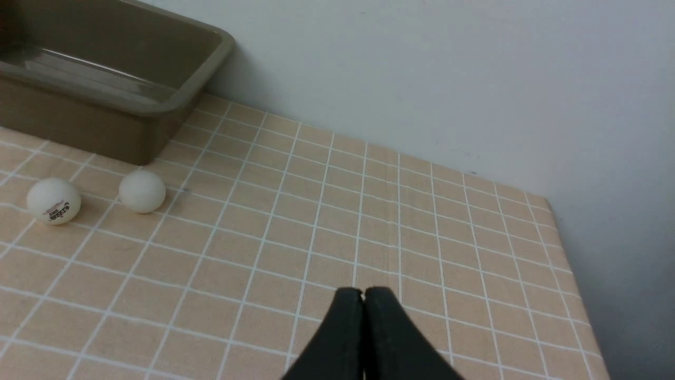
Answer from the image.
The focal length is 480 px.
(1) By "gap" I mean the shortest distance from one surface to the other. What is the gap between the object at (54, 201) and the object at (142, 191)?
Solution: 33 millimetres.
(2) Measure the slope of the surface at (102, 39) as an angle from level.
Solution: 87°.
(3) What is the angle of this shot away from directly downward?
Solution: 53°.
